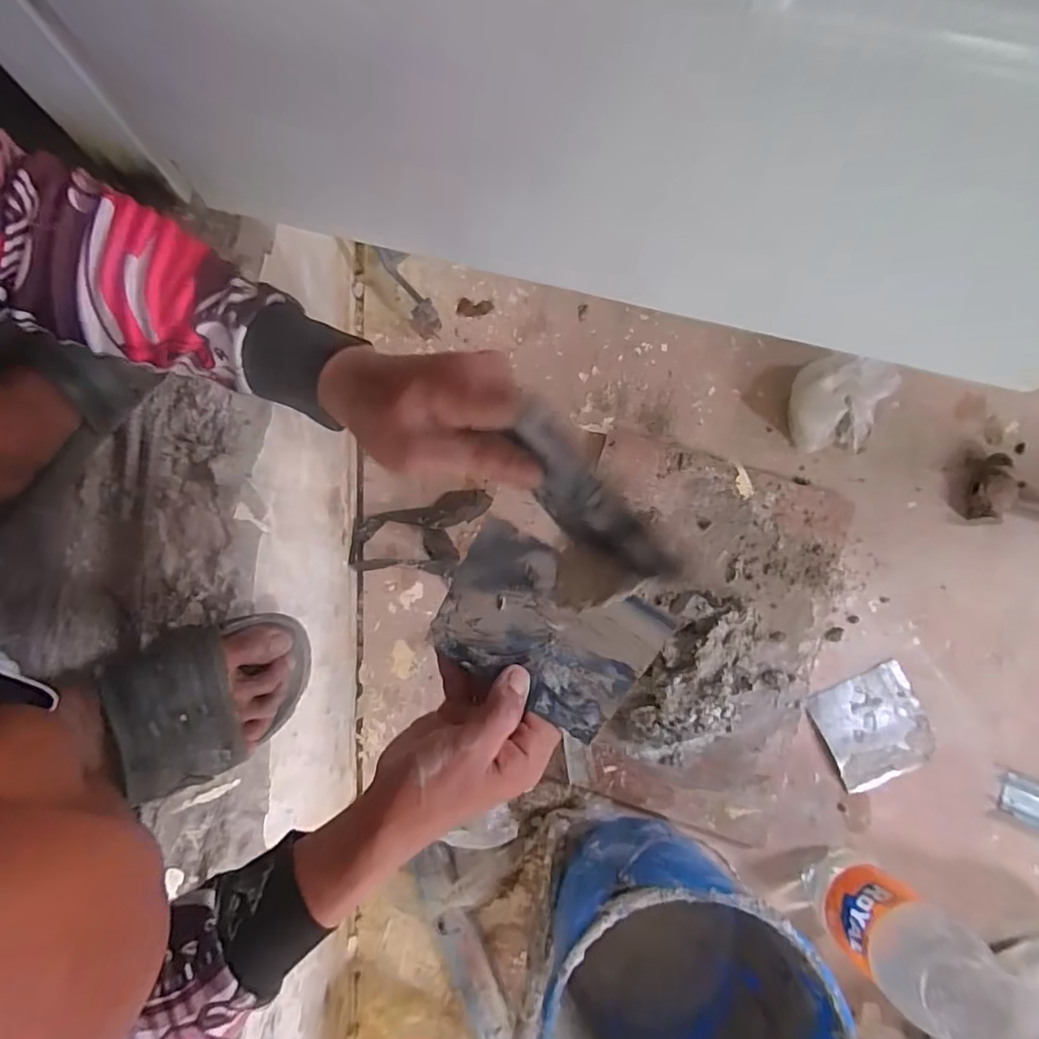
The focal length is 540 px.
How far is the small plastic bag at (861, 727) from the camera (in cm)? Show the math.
Edge pixels: (848, 678), (898, 777)
Real size ≈ 14.9 cm
Size in pixels = √((898 − 848)² + (777 − 678)²) = 111 px
Depth = focal length × real size / size in pixels = 540 × 14.9 / 111 = 72.5 cm
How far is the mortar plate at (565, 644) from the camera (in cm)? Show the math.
Edge pixels: (454, 571), (637, 681)
Real size ≈ 13.9 cm
Size in pixels = √((637 − 454)² + (681 − 571)²) = 214 px
Depth = focal length × real size / size in pixels = 540 × 13.9 / 214 = 35.1 cm
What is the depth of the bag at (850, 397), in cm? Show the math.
Edge pixels: (791, 385), (899, 385)
Real size ≈ 15.3 cm
Size in pixels = 899 − 791 = 108 px
Depth = focal length × real size / size in pixels = 540 × 15.3 / 108 = 76.5 cm
